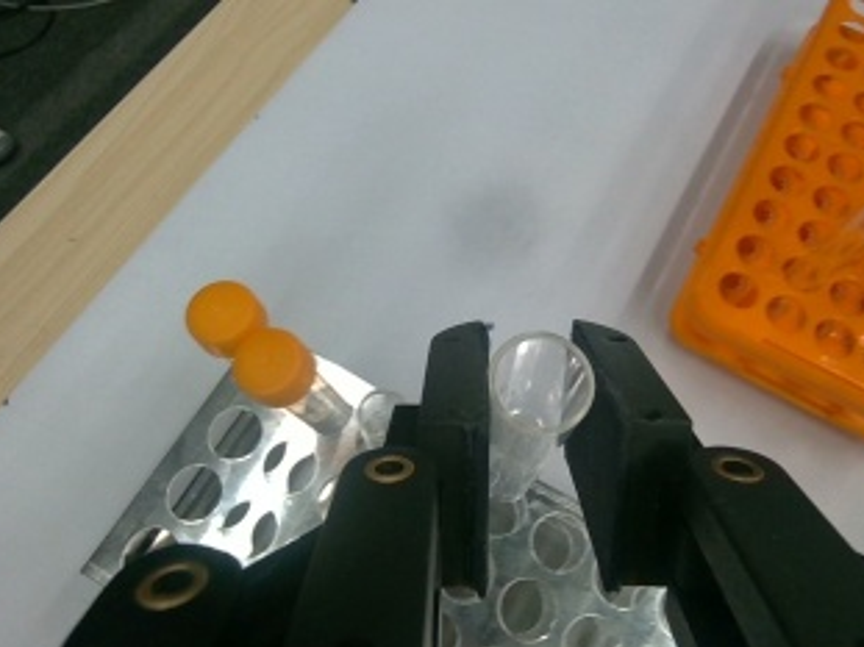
1. Right or left? Which way must the orange-capped tube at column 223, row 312 be moved for it to appear horizontally centred in the photo?
Right
2. is the orange-capped tube more than 9 millimetres across
(yes/no)
Yes
